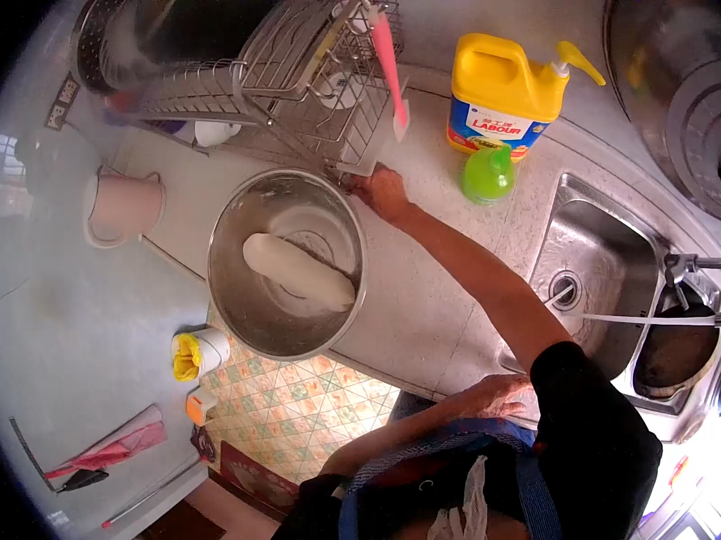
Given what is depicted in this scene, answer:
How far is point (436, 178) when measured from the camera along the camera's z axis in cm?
45.9

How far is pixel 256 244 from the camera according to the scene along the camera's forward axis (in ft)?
1.638

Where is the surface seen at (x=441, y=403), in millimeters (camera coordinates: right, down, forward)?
(110, 190, 346)

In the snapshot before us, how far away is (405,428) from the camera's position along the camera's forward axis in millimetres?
346

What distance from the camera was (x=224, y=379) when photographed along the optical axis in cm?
159.6

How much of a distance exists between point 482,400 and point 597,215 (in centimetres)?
59.5

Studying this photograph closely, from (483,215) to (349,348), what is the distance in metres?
0.339

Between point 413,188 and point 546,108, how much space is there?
27.0cm

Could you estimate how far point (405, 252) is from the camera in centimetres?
47.7

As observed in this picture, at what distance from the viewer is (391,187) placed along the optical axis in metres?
0.411

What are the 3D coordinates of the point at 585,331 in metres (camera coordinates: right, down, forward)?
(0.610, 0.173, 0.560)

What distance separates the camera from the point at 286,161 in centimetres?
48.0

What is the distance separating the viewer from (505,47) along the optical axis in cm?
19.5

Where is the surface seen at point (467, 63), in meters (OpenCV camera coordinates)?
(0.115, -0.238, 0.234)

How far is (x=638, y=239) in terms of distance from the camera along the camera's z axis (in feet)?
1.530

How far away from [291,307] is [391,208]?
28.2cm
